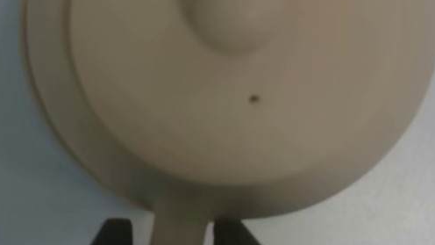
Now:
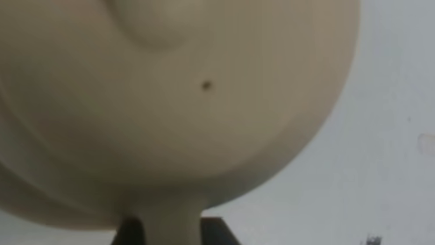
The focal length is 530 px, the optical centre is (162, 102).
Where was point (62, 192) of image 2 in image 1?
[200, 172]
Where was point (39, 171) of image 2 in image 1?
[174, 156]
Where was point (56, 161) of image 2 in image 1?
[187, 143]
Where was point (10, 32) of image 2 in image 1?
[119, 37]
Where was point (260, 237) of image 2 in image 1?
[415, 180]
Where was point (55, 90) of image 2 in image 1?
[170, 79]
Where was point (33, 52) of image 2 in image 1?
[143, 49]
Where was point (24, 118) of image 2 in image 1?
[149, 111]
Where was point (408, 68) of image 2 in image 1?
out of view
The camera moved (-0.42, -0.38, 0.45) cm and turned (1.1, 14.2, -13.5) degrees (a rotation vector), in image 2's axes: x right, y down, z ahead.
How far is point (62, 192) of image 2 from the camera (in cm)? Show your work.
In image 1: (200, 172)
Lens distortion: small
Corrected for the turn = (200, 172) rotated by (-1.1, -14.2, 13.5) degrees = (50, 175)
Parallax in y = 175 - 192 = -17 px
Pixels from centre = 175 - 102 = 73 px
Depth = (focal length * move down - pixels from centre * move ahead) / parallax = (530 * (-0.38) - 73 * 0.45) / (-17) = (-201.4 - 32.85) / (-17) = -234.25 / (-17) = 13.8 cm
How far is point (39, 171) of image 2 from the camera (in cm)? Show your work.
In image 1: (174, 156)
Lens distortion: small
Corrected for the turn = (174, 156) rotated by (-1.1, -14.2, 13.5) degrees = (27, 154)
Parallax in y = 154 - 171 = -17 px
Pixels from centre = 154 - 102 = 52 px
Depth = (focal length * move down - pixels from centre * move ahead) / parallax = (530 * (-0.38) - 52 * 0.45) / (-17) = (-201.4 - 23.4) / (-17) = -224.8 / (-17) = 13.2 cm
